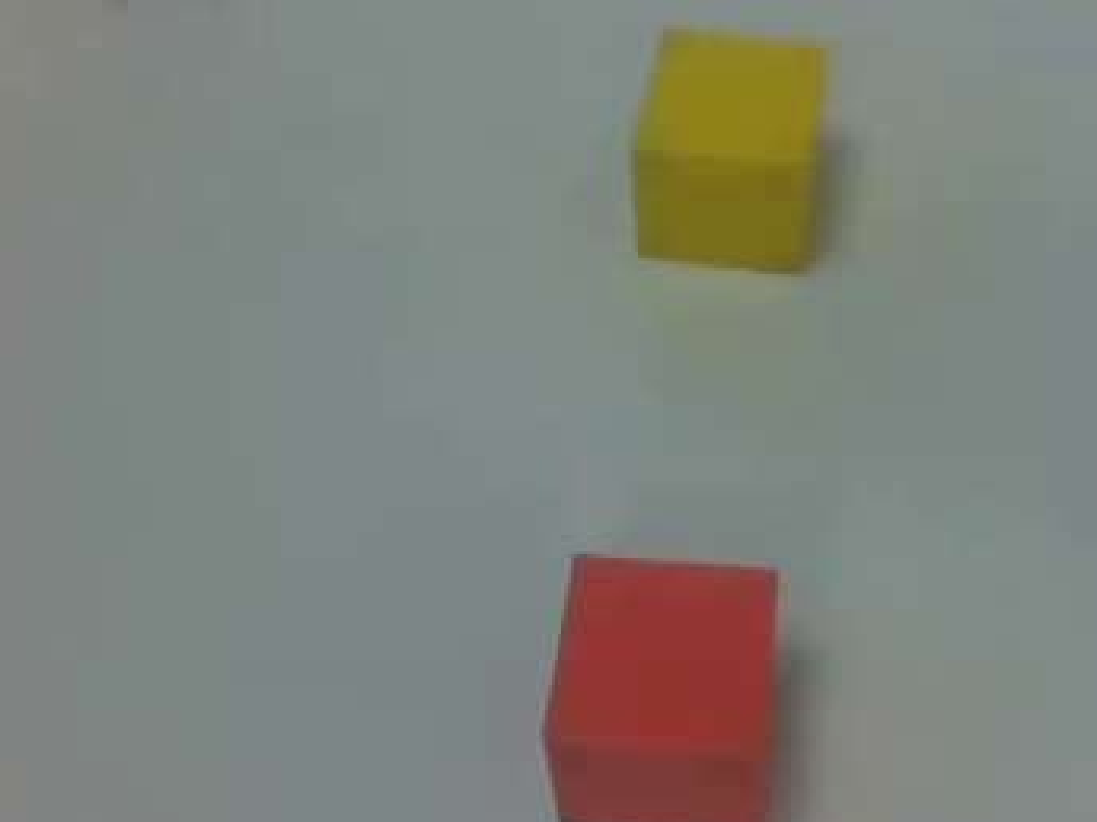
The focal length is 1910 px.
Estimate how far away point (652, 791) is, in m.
0.36
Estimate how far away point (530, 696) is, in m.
0.40
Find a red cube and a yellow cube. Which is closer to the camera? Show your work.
Red cube: pixel (664, 696), depth ≈ 35.6 cm
Yellow cube: pixel (731, 144), depth ≈ 44.0 cm
Comparison: 35.6 < 44.0
Answer: red cube
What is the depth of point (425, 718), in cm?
39.6
